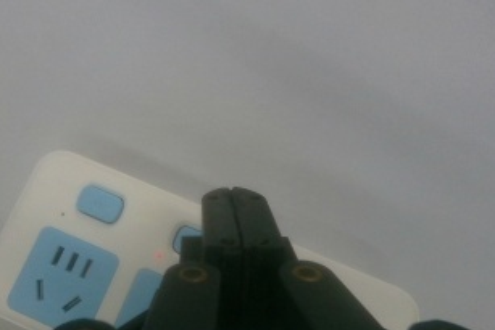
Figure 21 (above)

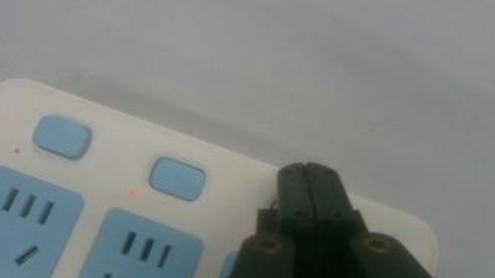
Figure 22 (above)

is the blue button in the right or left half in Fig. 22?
Left
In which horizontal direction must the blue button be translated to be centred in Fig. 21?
Right
